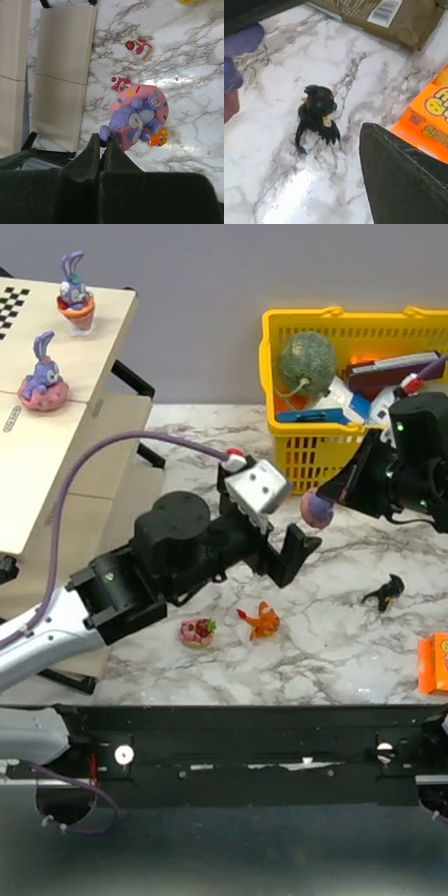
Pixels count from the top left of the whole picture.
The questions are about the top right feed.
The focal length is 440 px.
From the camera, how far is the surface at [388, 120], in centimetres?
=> ~58.2 cm.
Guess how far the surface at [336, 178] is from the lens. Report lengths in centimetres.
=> ~52.9 cm.
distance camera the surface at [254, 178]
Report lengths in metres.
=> ~0.511 m.
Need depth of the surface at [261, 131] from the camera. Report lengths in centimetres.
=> ~54.3 cm.
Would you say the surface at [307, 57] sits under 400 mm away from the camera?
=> No.
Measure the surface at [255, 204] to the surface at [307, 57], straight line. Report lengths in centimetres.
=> ~22.5 cm.
